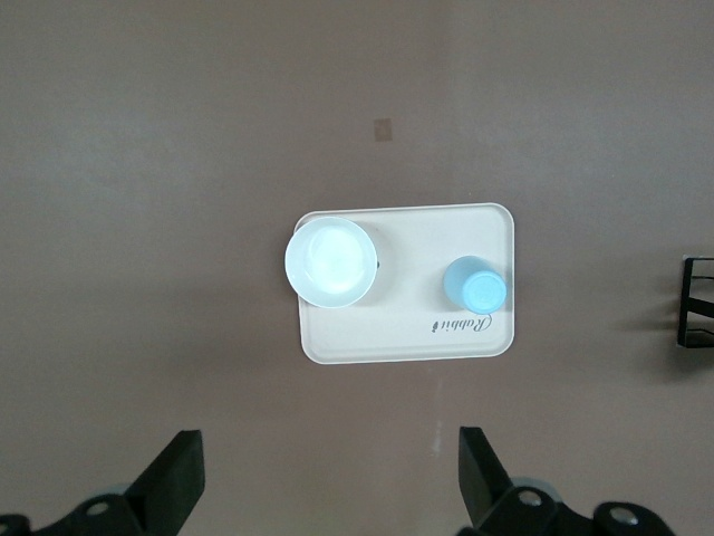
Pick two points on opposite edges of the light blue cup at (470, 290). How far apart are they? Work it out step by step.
Real span ~ 6.1 cm
Opposite edges: (457, 304), (492, 269)
Span in the image = sqrt((492 - 457)**2 + (304 - 269)**2) = 49 px
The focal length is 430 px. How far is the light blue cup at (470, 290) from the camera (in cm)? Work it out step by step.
Distance from the camera = focal length * real span / span in the image = 430 * 6.1 / 49 = 53.5 cm
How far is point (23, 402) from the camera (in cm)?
64.4
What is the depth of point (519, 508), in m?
0.100
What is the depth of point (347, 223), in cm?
56.5
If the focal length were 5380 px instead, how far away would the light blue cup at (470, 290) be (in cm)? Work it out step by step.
Distance from the camera = focal length * real span / span in the image = 5380 * 6.1 / 49 = 669.8 cm
